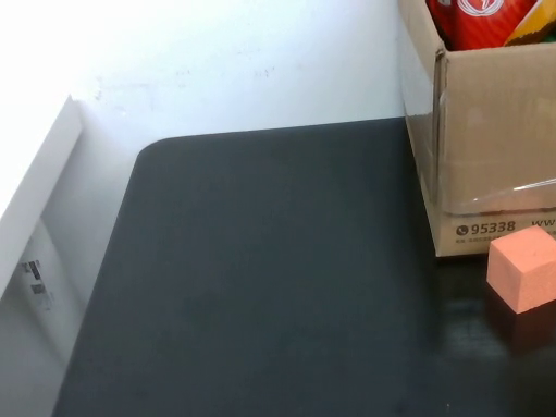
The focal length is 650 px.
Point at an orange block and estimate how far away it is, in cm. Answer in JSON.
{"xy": [528, 261], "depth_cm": 40.0}
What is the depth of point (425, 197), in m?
0.491
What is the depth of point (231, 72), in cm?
57.7
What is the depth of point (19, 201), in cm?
47.7
